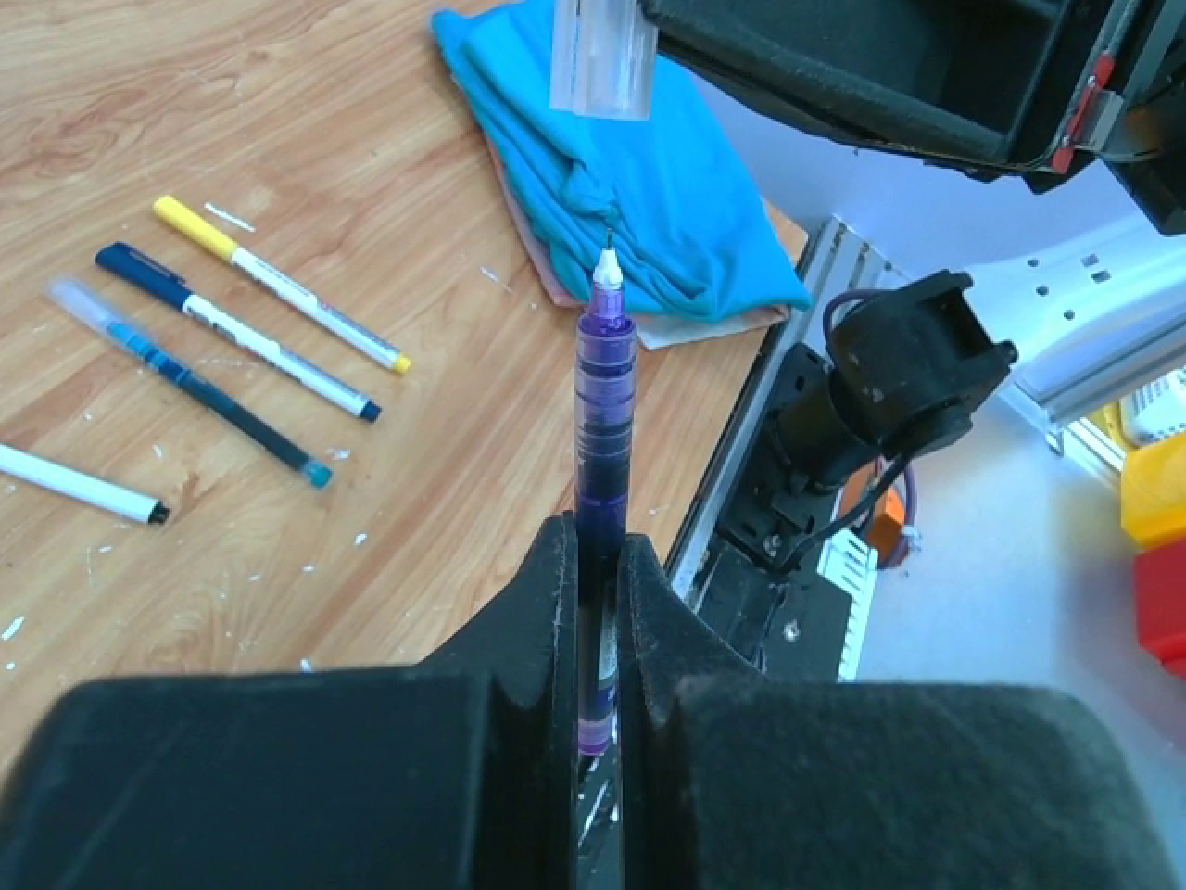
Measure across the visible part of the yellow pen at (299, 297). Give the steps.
Real size ~ 14.2 cm
Edge pixels: (156, 200), (406, 370)
Apparent size = sqrt((406 - 156)**2 + (370 - 200)**2) = 302 px
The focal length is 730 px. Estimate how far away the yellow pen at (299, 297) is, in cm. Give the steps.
Depth = focal length * real size / apparent size = 730 * 14.2 / 302 = 34.3 cm
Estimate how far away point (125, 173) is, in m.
0.355
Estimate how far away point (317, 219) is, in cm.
39.8
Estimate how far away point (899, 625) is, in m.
0.468
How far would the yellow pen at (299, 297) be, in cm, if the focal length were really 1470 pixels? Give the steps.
Depth = focal length * real size / apparent size = 1470 * 14.2 / 302 = 69.1 cm
